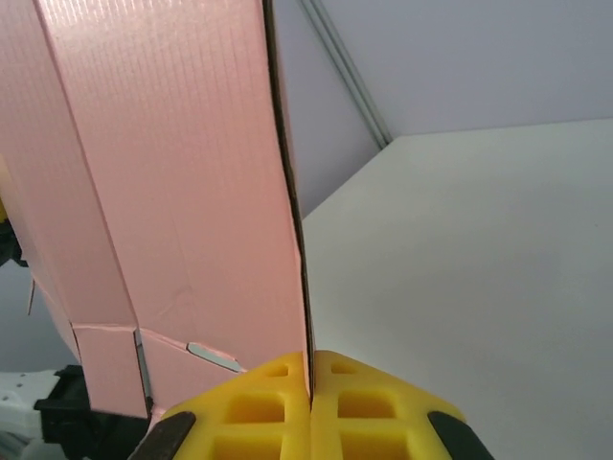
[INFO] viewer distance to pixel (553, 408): 28.8 cm.
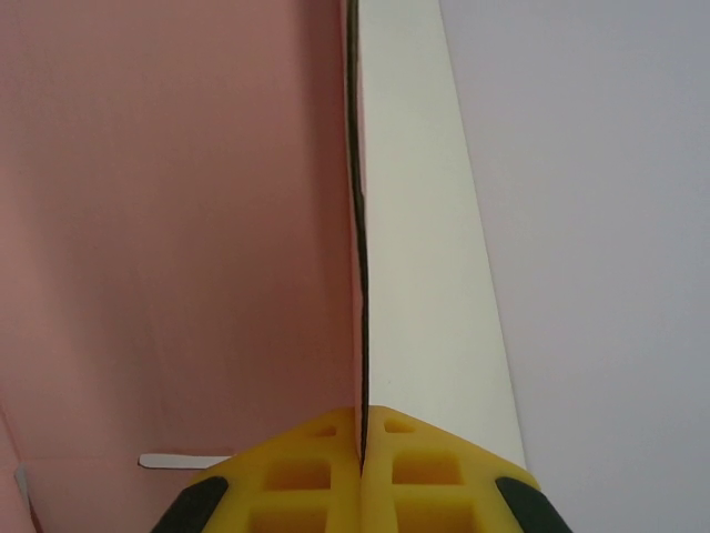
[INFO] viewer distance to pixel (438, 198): 38.1 cm.
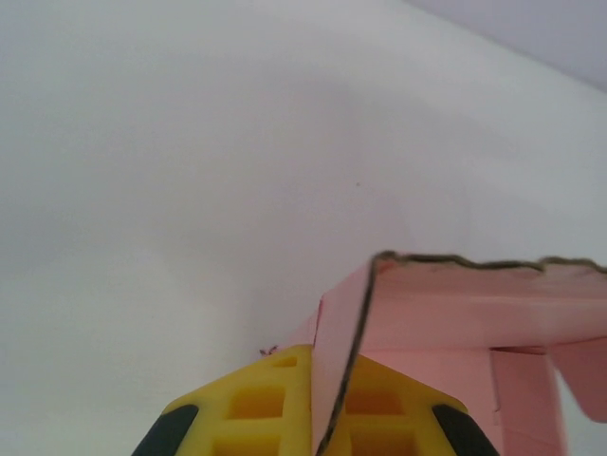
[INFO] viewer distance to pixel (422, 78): 34.9 cm.
